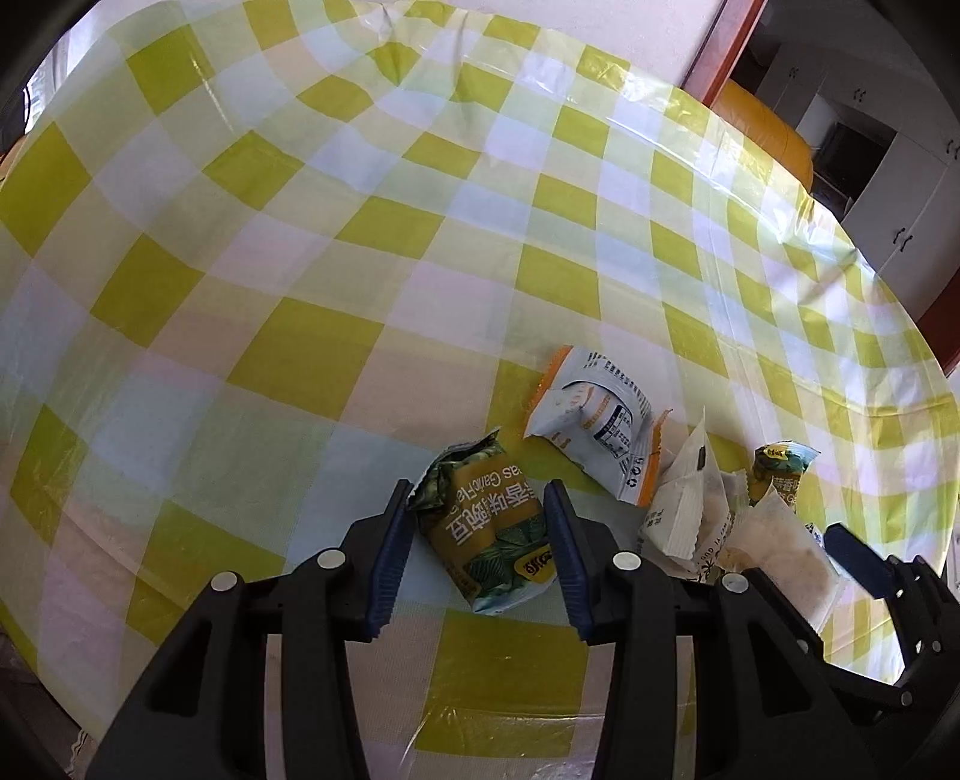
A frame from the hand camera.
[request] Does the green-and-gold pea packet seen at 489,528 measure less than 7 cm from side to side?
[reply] yes
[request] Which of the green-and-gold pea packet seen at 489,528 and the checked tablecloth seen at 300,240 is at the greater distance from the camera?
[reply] checked tablecloth
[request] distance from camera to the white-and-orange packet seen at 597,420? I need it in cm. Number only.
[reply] 13.4
